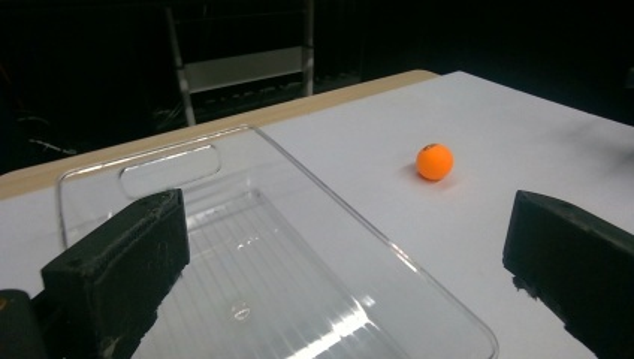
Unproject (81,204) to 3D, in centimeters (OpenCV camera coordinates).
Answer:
(-19.3, 2.0, 26.4)

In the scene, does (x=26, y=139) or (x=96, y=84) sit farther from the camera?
(x=96, y=84)

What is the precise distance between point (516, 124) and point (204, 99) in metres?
2.001

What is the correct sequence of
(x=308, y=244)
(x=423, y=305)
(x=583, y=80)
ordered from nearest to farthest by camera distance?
(x=423, y=305) < (x=308, y=244) < (x=583, y=80)

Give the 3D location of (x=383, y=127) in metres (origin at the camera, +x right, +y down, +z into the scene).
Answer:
(0.102, -0.080, 0.502)

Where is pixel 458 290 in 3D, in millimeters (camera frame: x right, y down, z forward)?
(115, 90, 262)

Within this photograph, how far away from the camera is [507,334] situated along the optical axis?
0.233m

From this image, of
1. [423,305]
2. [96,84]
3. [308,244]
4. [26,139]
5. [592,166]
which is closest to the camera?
[423,305]

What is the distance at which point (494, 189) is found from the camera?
378 millimetres

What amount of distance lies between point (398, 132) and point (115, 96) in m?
1.176

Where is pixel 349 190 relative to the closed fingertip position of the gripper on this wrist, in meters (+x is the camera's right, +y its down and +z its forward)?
(0.027, 0.005, 0.256)

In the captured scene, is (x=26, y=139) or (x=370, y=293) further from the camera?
(x=26, y=139)

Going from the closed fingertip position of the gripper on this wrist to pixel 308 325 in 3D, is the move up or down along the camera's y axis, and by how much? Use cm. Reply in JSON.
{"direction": "down", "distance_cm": 9.7}

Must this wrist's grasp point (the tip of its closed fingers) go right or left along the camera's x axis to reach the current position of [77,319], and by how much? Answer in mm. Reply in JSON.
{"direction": "left", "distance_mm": 50}

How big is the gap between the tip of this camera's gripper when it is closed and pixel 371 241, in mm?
106

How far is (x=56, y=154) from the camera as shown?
50.78 inches

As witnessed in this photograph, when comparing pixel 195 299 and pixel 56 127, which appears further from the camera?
pixel 56 127

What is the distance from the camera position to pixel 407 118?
1.740 feet

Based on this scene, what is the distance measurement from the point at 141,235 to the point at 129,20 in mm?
1312

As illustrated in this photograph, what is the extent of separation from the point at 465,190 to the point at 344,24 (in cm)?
236.3

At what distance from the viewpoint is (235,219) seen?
1.052 ft

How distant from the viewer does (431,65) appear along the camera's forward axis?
36.01 inches

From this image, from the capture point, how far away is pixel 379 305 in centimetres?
24.5

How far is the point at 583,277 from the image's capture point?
6.3cm

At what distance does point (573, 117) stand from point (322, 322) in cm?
57.6

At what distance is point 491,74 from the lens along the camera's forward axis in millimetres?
755

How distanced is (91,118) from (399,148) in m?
1.294
